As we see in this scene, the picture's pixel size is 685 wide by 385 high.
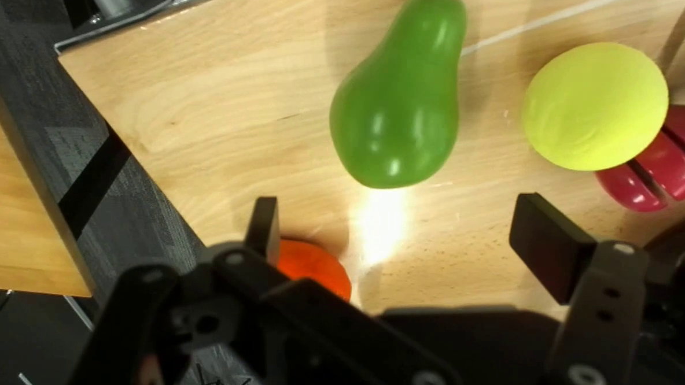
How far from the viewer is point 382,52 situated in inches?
7.37

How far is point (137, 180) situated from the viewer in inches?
56.66

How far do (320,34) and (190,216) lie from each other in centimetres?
17.4

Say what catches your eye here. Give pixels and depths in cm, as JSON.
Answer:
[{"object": "desk", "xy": [194, 122], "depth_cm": 26.2}, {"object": "green pear", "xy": [398, 105], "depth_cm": 17.6}]

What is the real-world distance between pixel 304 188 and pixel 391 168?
0.12 metres

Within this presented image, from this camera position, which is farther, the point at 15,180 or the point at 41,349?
the point at 41,349

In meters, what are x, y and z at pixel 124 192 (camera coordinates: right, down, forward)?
(-0.763, -0.001, 1.474)

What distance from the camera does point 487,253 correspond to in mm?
326

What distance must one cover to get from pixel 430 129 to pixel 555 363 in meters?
0.12

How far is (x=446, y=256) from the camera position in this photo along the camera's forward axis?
33.1cm

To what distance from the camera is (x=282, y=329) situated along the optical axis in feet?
0.30

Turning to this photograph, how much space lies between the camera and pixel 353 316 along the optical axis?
0.08 meters

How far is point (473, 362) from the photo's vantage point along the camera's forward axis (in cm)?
8.0

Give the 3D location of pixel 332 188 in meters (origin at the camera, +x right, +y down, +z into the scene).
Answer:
(-0.007, -0.003, 0.291)

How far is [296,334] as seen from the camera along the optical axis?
86 mm

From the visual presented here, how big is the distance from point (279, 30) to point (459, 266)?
0.22 meters

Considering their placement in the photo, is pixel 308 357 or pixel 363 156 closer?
pixel 308 357

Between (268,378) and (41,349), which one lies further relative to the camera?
(41,349)
